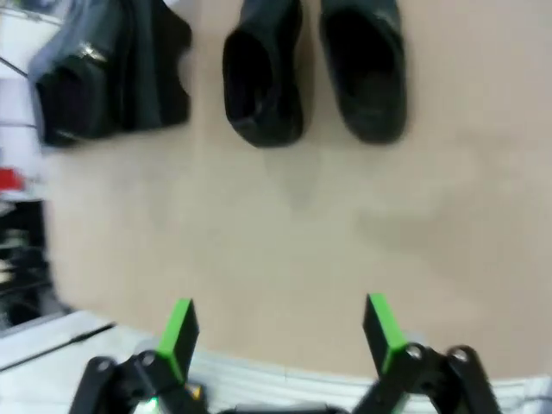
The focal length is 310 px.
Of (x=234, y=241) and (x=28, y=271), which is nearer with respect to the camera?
(x=234, y=241)

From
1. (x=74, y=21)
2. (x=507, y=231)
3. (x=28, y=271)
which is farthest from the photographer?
(x=28, y=271)

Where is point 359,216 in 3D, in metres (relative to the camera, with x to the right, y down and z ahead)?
(0.095, 0.004, 0.350)

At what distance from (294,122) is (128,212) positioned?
1.127ft

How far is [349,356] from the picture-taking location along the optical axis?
1.215ft

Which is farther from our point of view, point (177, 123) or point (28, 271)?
point (28, 271)

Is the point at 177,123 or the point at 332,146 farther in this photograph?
the point at 177,123

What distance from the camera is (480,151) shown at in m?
0.285

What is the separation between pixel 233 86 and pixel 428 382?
0.307 m

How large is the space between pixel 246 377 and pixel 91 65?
2.090ft

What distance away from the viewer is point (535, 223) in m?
0.264

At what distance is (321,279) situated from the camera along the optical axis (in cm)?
37.7

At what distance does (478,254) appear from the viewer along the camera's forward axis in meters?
0.297

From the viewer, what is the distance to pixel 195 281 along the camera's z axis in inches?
18.04

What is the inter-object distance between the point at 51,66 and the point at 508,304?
64.1cm

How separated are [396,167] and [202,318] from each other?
0.355 m

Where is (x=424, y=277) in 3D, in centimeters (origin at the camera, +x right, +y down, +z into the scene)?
(16.9, 7.4, 32.5)

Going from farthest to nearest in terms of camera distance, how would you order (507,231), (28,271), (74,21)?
1. (28,271)
2. (74,21)
3. (507,231)

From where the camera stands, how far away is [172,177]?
458 millimetres

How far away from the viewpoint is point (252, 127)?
29.8cm

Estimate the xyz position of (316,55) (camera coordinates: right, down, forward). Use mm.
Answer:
(50, -192, 349)

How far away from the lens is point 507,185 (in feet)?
0.903

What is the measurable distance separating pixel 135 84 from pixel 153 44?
6.0cm
